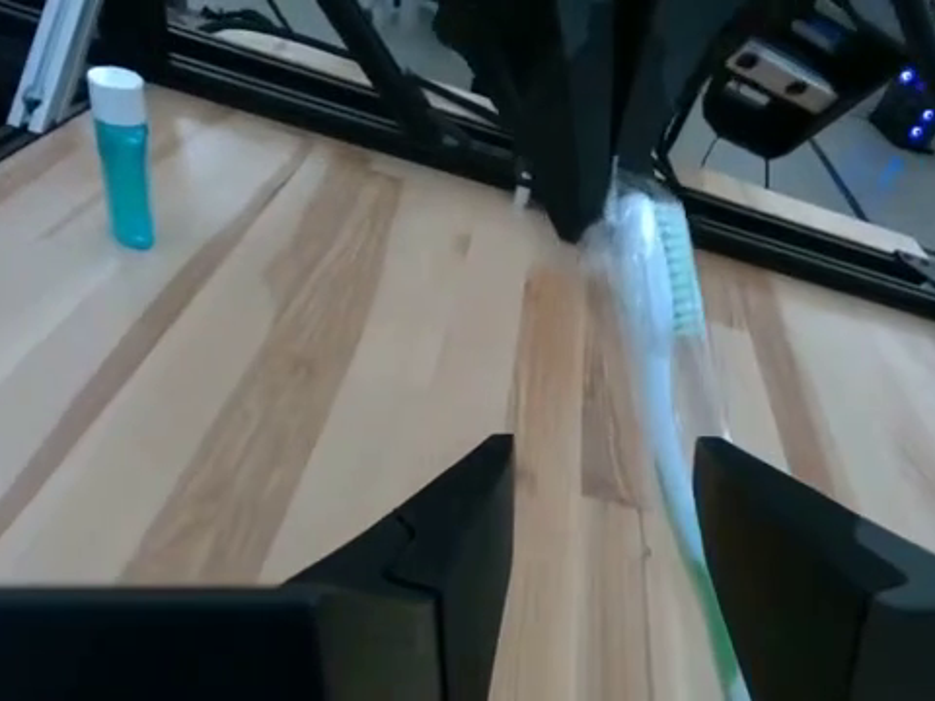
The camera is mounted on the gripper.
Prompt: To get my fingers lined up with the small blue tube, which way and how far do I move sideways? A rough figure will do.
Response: left: 23cm

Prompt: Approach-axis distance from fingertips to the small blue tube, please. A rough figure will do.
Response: 24cm

